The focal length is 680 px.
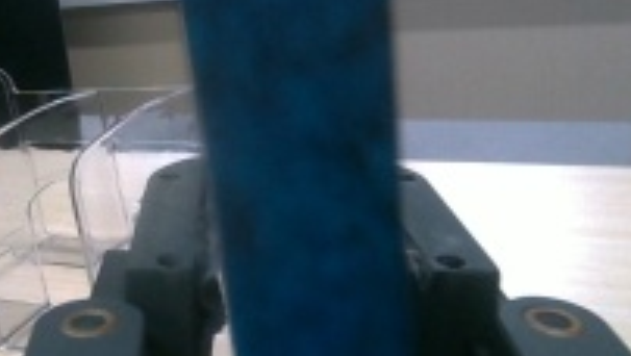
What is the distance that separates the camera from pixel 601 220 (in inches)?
19.89

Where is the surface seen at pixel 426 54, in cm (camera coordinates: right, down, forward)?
(26.7, -30.8, 174.0)

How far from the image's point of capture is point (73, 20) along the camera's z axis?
1.97 metres

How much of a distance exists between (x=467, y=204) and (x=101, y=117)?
284 mm

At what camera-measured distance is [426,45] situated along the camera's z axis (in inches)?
68.15

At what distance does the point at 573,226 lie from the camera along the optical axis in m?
0.50

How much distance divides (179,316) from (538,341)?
3.7 centimetres

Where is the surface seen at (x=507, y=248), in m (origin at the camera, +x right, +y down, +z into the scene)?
(0.125, 0.047, 0.477)

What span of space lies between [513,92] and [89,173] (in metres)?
1.50

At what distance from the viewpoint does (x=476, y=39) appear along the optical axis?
1.69 meters

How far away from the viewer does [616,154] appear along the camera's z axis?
1.79 meters

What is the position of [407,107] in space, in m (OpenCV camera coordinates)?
(0.230, -0.183, 1.811)

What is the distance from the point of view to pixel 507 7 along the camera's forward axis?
1.64m

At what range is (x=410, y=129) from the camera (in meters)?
1.84

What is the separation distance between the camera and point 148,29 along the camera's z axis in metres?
1.91
